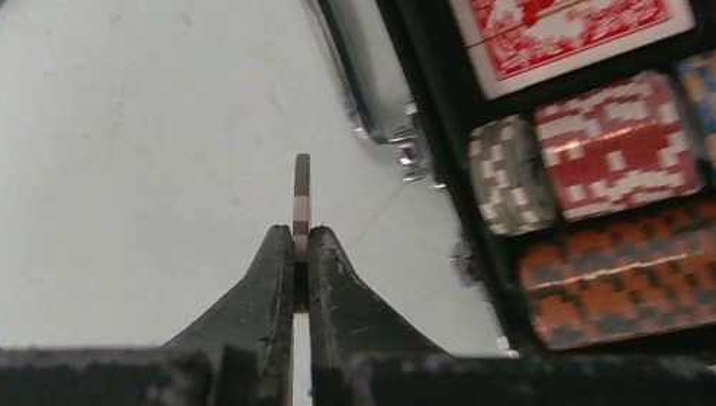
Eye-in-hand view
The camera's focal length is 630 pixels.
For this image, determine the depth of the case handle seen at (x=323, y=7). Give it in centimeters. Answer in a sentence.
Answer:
Seen from the camera, the case handle seen at (x=323, y=7) lies at a depth of 24.1 cm.
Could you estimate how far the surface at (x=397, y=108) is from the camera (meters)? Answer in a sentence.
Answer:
Seen from the camera, the surface at (x=397, y=108) lies at a depth of 0.253 m.
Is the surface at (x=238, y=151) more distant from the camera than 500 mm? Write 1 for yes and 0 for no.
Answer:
0
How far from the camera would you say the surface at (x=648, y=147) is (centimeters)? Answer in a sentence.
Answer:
The surface at (x=648, y=147) appears at a camera distance of 18.7 cm.
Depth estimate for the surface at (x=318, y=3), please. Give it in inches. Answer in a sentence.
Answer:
The surface at (x=318, y=3) lies at roughly 9.5 in from the camera.
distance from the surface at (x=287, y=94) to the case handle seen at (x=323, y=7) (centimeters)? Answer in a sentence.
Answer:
From the surface at (x=287, y=94) to the case handle seen at (x=323, y=7) it is 4.2 cm.
